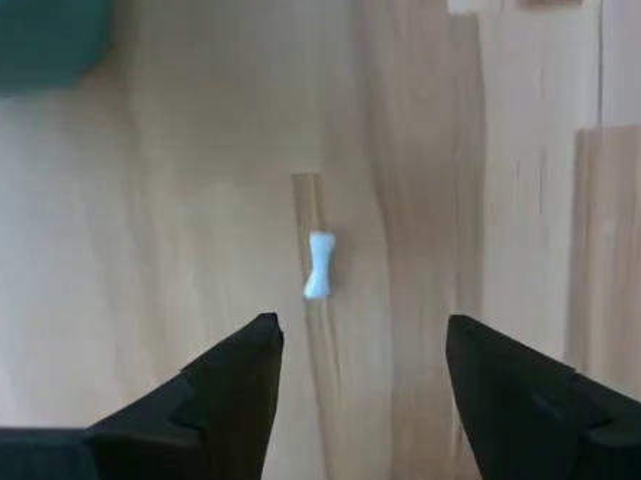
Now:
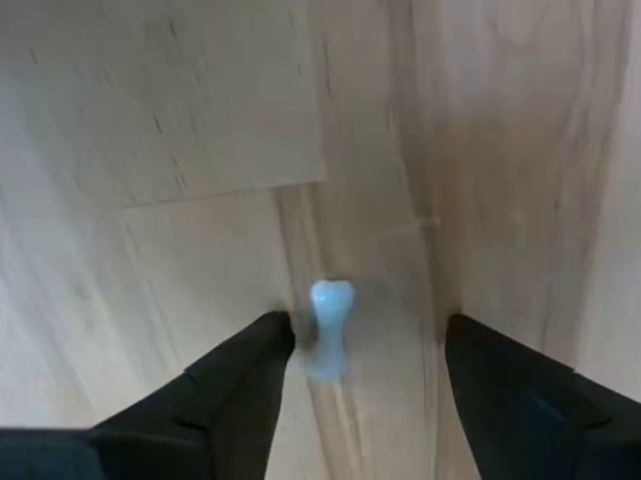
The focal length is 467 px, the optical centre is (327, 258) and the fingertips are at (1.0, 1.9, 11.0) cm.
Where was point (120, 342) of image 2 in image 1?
[194, 278]
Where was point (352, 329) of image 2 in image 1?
[334, 265]
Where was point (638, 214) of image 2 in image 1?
[506, 203]
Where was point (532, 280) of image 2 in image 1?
[448, 241]
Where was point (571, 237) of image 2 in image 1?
[468, 214]
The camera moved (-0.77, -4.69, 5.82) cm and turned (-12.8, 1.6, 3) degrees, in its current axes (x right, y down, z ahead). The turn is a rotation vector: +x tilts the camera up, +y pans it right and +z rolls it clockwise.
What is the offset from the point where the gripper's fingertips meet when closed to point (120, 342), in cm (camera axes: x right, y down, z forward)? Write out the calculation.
Match in image 1: (194, 278)
Lens distortion: small
With the camera's turn undone = (194, 278) rotated by (12.8, -1.6, -3) degrees = (176, 180)
Disparity in y = 180 − 342 = -162 px
Pixels from centre = 180 − 258 = -78 px
Depth = (focal length × move down − pixels from centre × move ahead) / disparity = (467 × (-4.69) − (-78) × 5.82) / (-162) = (-2190.23 − (-453.96)) / (-162) = -1736.27 / (-162) = 10.7 cm
Right of the camera = (x − centre x) × depth / focal length = (120 − 327) × 10.7 / 467 = -4.7 cm
Down from the camera = (y − centre y) × depth / focal length = (342 − 258) × 10.7 / 467 = 1.9 cm
Offset = (right, down, depth) − fingertips = (-4.7, 1.9, 10.7) − (1.0, 1.9, 11.0) = (-5.7, 0.0, -0.3) cm
Between the fingers? no
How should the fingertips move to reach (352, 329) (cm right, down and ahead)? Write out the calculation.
Match in image 1: (334, 265)
Lens distortion: small
With the camera's turn undone = (334, 265) rotated by (12.8, -1.6, -3) degrees = (319, 159)
Disparity in y = 159 − 329 = -170 px
Pixels from centre = 159 − 258 = -99 px
Depth = (focal length × move down − pixels from centre × move ahead) / disparity = (467 × (-4.69) − (-99) × 5.82) / (-170) = (-2190.23 − (-576.18)) / (-170) = -1614.05 / (-170) = 9.5 cm
Right of the camera = (x − centre x) × depth / focal length = (352 − 327) × 9.5 / 467 = 0.5 cm
Down from the camera = (y − centre y) × depth / focal length = (329 − 258) × 9.5 / 467 = 1.4 cm
Offset = (right, down, depth) − fingertips = (0.5, 1.4, 9.5) − (1.0, 1.9, 11.0) = (-0.5, -0.5, -1.5) cm
Between the fingers? yes
